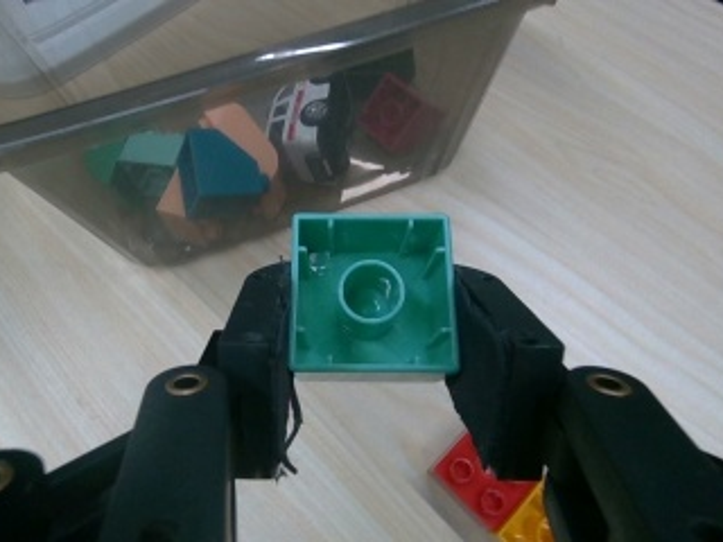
In camera coordinates, the grey plastic bin at (188, 77) has a depth of 0.141 meters.
The distance between the lens and pixel (96, 71) is 0.315 meters.
The direct distance between the grey plastic bin at (188, 77) and the green toy brick at (371, 296) works out to 0.091 meters.
Along the camera's viewing axis, the green toy brick at (371, 296) is 0.101 meters out.
